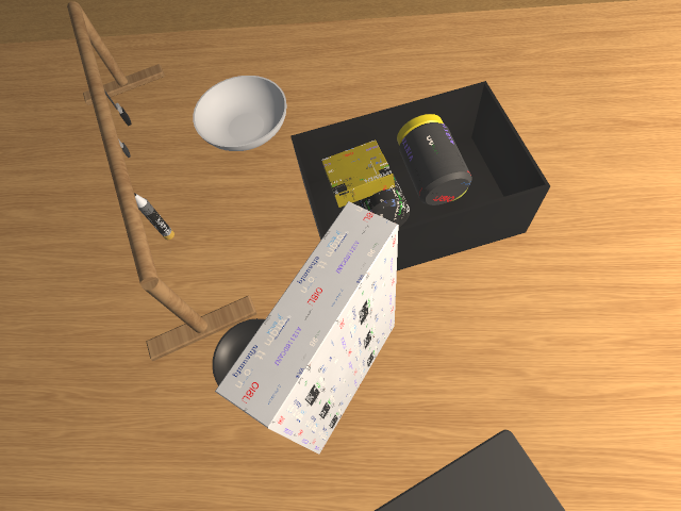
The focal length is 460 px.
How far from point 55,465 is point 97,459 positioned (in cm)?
5.6

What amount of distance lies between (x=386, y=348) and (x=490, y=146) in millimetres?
355

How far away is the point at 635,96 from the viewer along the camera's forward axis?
795 mm

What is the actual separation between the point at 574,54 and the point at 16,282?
1.043 meters

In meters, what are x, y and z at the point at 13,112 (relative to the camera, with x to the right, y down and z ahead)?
(-0.652, -0.285, 0.920)

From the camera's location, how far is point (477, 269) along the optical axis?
677 mm

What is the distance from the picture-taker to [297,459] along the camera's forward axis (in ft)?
1.916

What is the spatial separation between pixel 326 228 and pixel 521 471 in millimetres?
423

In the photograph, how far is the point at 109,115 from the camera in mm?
641

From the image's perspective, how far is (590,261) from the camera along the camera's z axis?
667 mm

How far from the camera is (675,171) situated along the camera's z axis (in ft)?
2.366

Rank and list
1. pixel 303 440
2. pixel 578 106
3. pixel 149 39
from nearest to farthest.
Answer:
1. pixel 303 440
2. pixel 578 106
3. pixel 149 39

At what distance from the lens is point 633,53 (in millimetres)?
840

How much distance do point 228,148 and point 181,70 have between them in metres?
0.282

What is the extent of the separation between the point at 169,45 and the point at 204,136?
0.314 metres

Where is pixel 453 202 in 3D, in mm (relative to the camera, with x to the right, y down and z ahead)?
(179, -83, 729)

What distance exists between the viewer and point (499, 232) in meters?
0.671

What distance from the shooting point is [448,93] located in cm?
67.8

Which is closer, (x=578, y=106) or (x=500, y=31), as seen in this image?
(x=578, y=106)

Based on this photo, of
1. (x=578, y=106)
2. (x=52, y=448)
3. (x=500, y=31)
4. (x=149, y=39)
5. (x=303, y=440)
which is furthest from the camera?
(x=149, y=39)

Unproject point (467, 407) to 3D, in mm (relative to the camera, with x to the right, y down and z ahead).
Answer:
(163, 195, 593)

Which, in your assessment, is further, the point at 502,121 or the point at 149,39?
the point at 149,39
